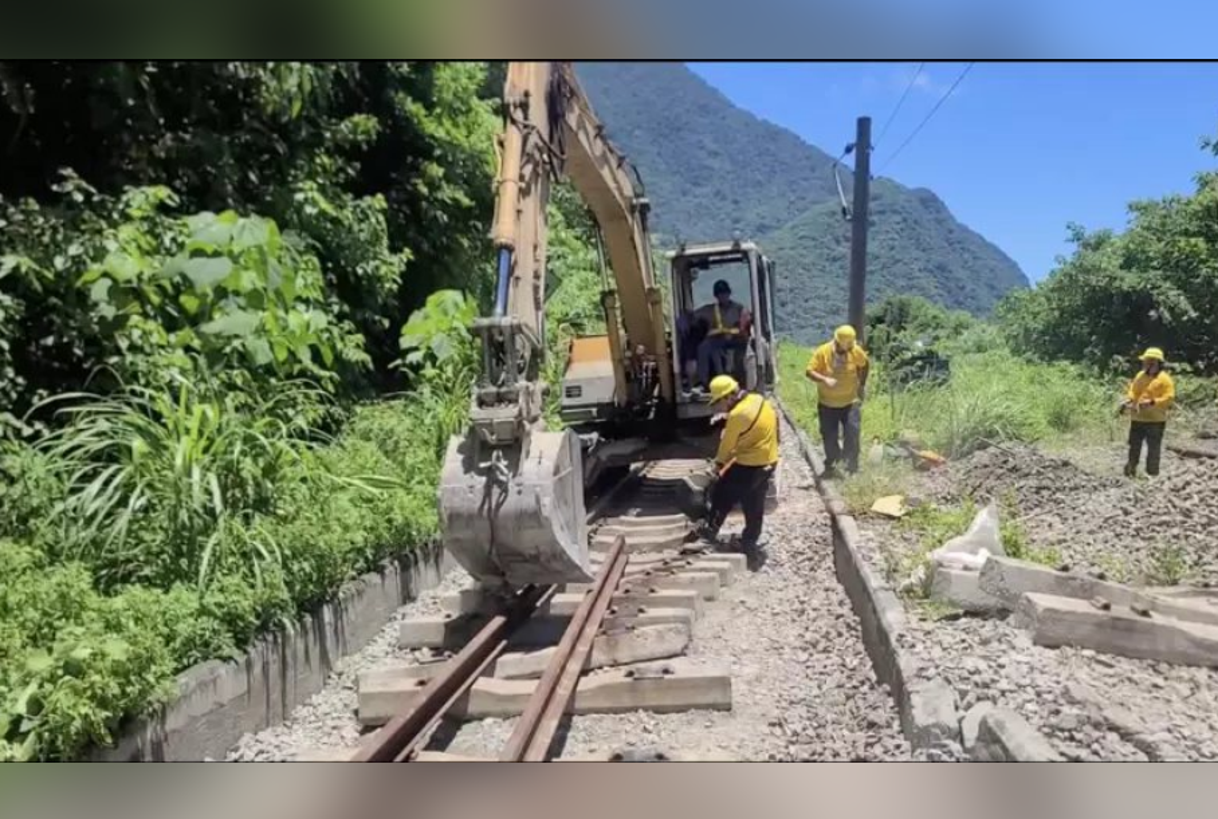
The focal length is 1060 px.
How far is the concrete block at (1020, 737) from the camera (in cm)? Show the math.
Endpoints: (971, 751), (1060, 756)
True size ≈ 29.5 cm
Size in pixels = √((1060 − 971)² + (756 − 751)²) = 89 px
Depth = focal length × true size ÷ size in pixels = 1060 × 29.5 ÷ 89 = 351.3 cm
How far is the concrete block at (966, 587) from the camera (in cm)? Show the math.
Endpoints: (927, 596), (1007, 609)
True size ≈ 38.6 cm
Size in pixels = √((1007 − 927)² + (609 − 596)²) = 81 px
Depth = focal length × true size ÷ size in pixels = 1060 × 38.6 ÷ 81 = 505.1 cm
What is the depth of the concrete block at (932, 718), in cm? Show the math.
Endpoints: (932, 679), (932, 746)
True size ≈ 24.4 cm
Size in pixels = 746 − 679 = 67 px
Depth = focal length × true size ÷ size in pixels = 1060 × 24.4 ÷ 67 = 386.0 cm
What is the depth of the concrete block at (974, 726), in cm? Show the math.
Endpoints: (988, 701), (965, 749)
True size ≈ 18.6 cm
Size in pixels = √((988 − 965)² + (749 − 701)²) = 53 px
Depth = focal length × true size ÷ size in pixels = 1060 × 18.6 ÷ 53 = 372.0 cm
